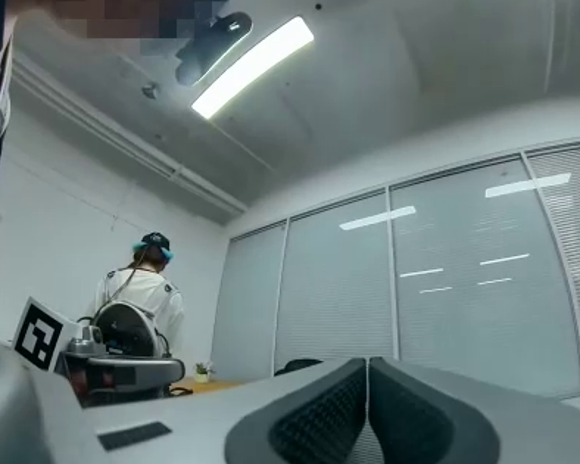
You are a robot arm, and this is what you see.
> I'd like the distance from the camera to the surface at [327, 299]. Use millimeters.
Roughly 1692 mm.
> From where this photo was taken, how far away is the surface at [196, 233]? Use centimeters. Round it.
About 299 cm from the camera.
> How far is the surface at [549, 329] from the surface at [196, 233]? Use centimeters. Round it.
It's about 354 cm.
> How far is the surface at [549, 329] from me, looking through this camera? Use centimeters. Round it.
The depth is 58 cm.
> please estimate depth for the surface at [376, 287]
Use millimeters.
About 1449 mm from the camera.
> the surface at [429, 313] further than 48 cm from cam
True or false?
true
